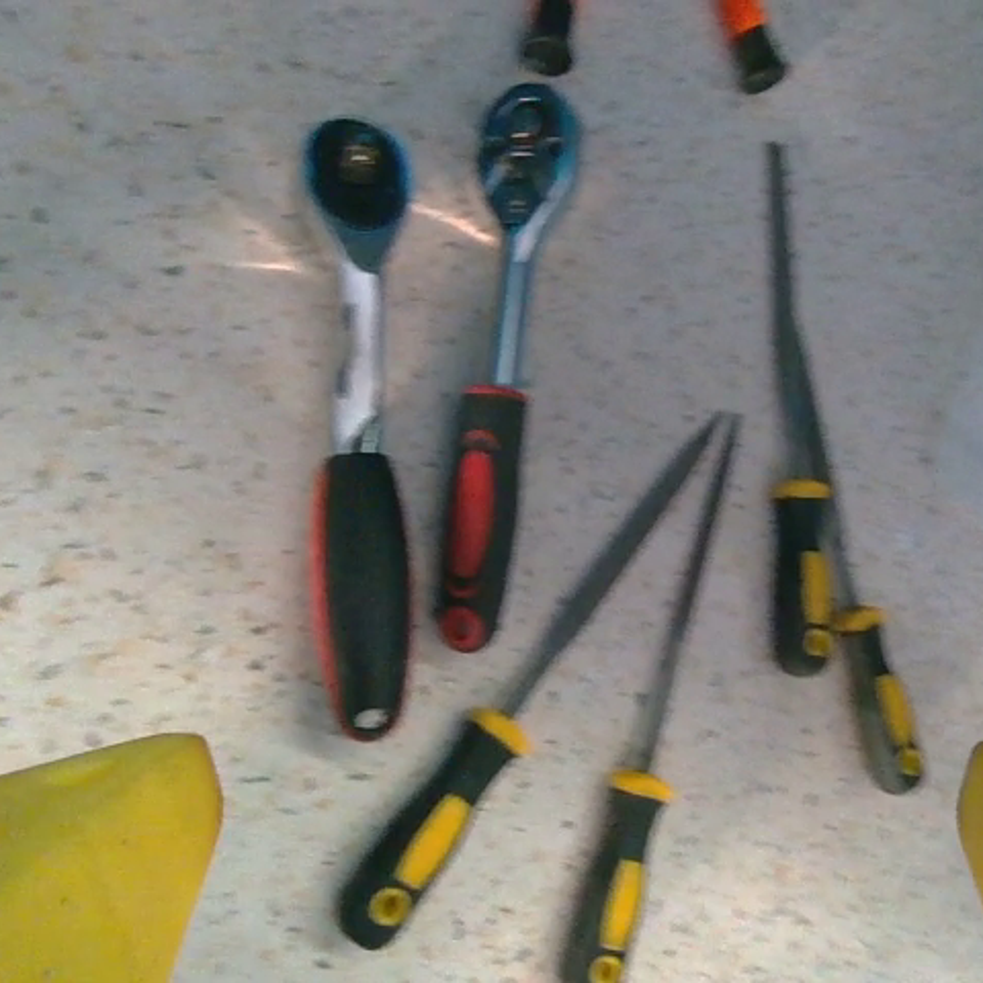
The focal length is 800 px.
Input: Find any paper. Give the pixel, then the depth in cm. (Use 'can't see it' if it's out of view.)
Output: can't see it
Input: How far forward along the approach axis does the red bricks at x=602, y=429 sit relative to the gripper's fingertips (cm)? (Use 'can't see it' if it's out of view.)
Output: can't see it
